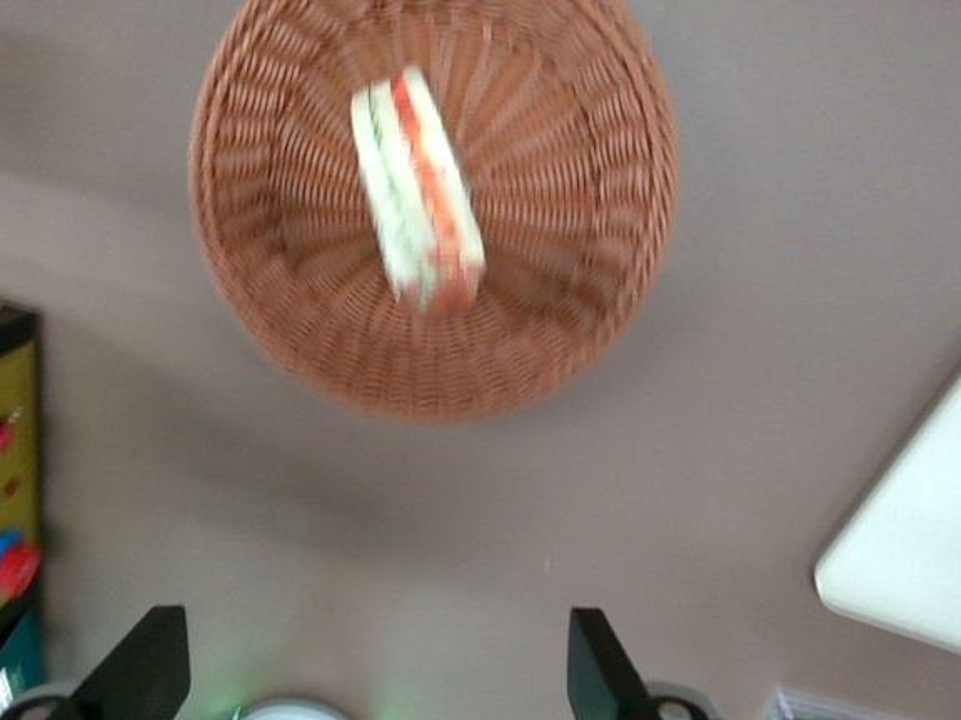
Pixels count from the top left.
Can the hand, opened 13 cm, get around the sandwich? Reply YES or NO.
YES.
Which has more distance from the camera: the basket or the sandwich?
The basket.
Give me the depth of the tray. Report lengths in cm.
~52.6 cm.
